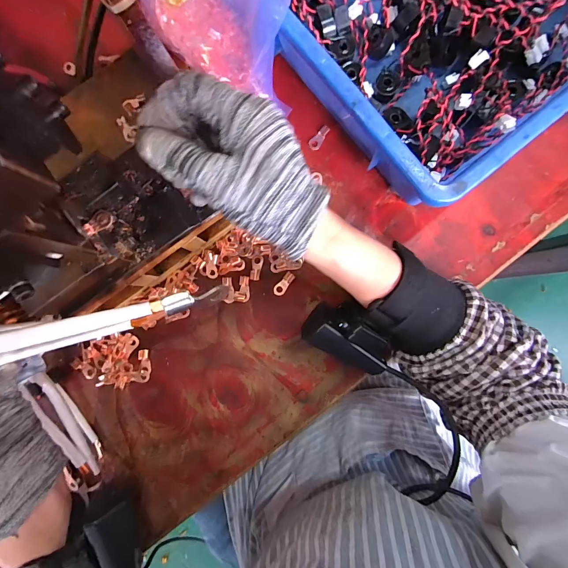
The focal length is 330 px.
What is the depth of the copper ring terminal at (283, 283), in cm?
32.0
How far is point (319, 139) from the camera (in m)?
0.324
